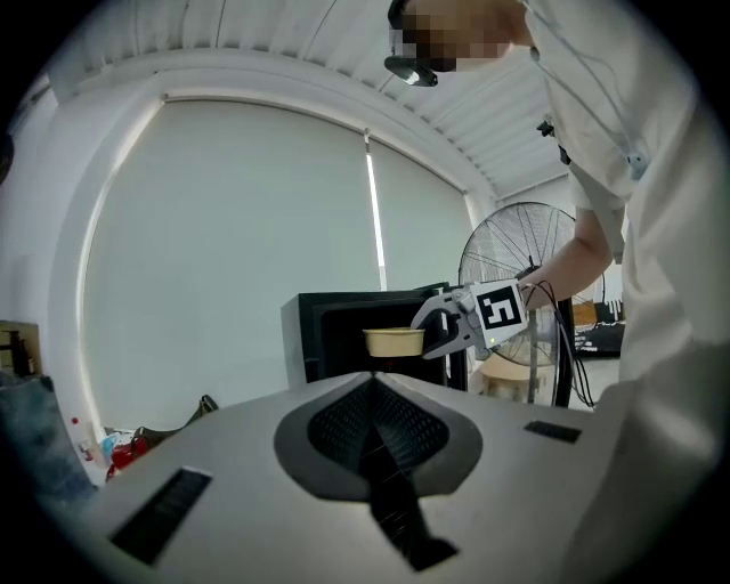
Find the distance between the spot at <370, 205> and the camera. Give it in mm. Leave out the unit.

1157

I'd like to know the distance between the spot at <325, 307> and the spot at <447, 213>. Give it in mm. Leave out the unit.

1948

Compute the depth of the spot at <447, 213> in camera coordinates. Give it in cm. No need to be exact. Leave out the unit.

174

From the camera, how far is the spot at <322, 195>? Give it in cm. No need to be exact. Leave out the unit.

97

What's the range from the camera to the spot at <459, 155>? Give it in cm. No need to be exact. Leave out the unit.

167

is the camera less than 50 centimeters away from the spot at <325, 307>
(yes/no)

Yes.

